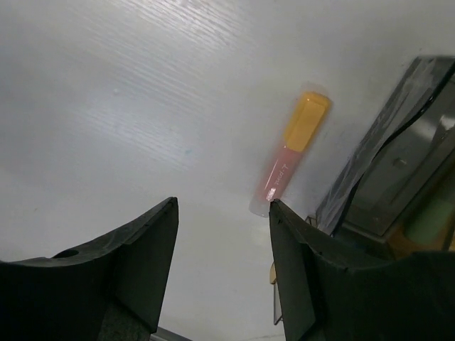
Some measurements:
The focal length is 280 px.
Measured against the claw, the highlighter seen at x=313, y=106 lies right.
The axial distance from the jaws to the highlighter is 9 cm.
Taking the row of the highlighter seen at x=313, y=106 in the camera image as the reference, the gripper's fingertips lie below it.
